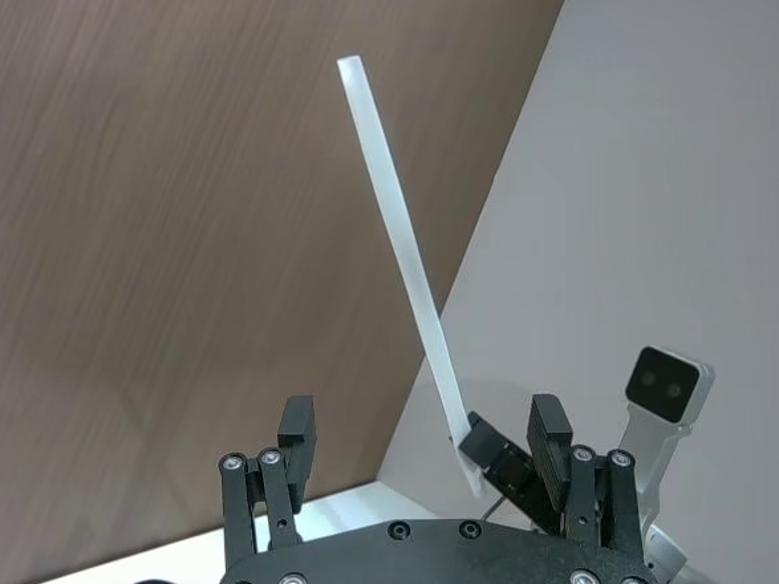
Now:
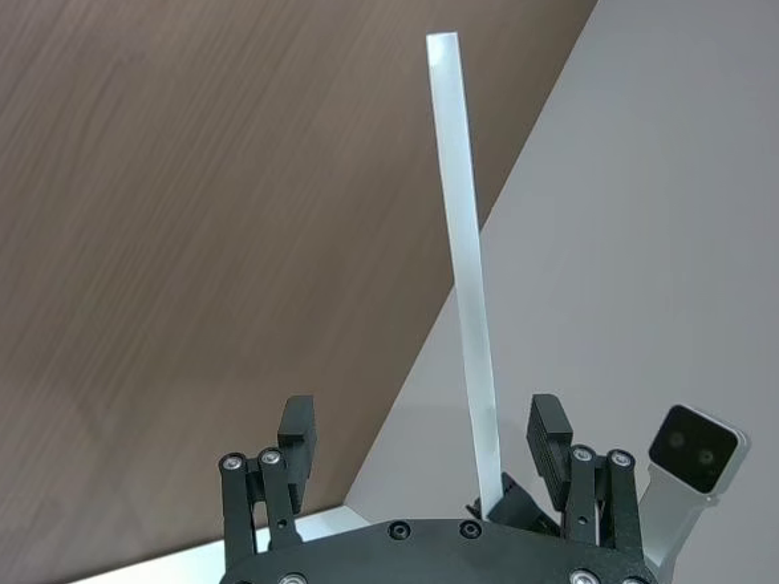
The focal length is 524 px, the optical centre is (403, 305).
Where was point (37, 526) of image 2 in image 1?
[97, 507]
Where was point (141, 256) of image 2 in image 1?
[158, 262]
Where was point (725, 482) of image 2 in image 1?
[693, 411]
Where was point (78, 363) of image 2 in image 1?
[115, 361]
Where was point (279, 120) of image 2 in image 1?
[268, 126]
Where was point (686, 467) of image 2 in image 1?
[658, 402]
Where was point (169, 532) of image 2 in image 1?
[213, 512]
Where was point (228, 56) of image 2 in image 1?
[215, 75]
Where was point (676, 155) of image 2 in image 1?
[664, 114]
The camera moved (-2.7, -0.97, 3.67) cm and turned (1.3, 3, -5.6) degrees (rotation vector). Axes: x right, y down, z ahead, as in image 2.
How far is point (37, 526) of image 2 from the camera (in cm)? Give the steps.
In image 1: (97, 507)
Lens distortion: small
With the camera's turn undone = (97, 507) rotated by (-1.3, -3, 5.6) degrees = (36, 494)
Shift in y = 494 - 526 = -32 px
Pixels from centre = 494 - 305 = 189 px
Depth = (focal length · move down - pixels from centre · move ahead) / shift = (524 · (-0.97) - 189 · 3.67) / (-32) = (-508.28 - 693.63) / (-32) = -1201.91 / (-32) = 37.6 cm
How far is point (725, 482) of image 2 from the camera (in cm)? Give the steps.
In image 1: (693, 411)
Lens distortion: small
With the camera's turn undone = (693, 411) rotated by (-1.3, -3, 5.6) degrees = (648, 446)
Shift in x = 648 - 725 = -77 px
Pixels from centre = 648 - 403 = 245 px
Depth = (focal length · move right - pixels from centre · move ahead) / shift = (524 · (-2.7) - 245 · 3.67) / (-77) = (-1414.8 - 899.15) / (-77) = -2313.95 / (-77) = 30.1 cm
